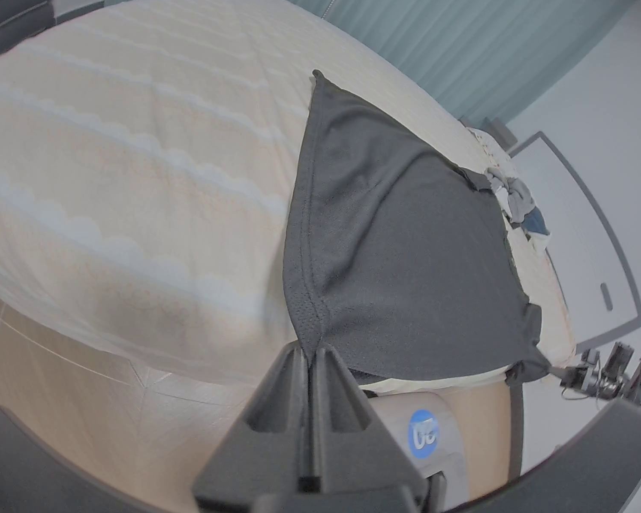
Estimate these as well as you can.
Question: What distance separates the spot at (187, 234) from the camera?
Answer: 121 millimeters.

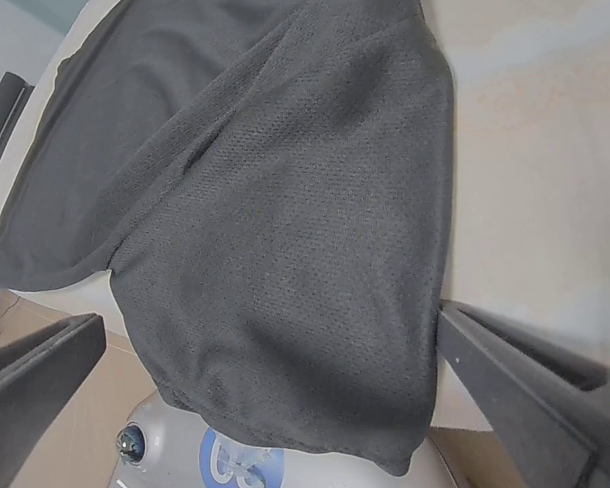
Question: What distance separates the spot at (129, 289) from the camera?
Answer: 161 millimeters.

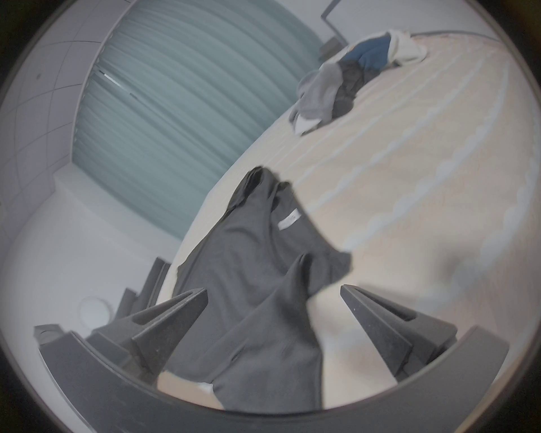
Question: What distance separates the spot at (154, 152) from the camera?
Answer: 1387 millimeters.

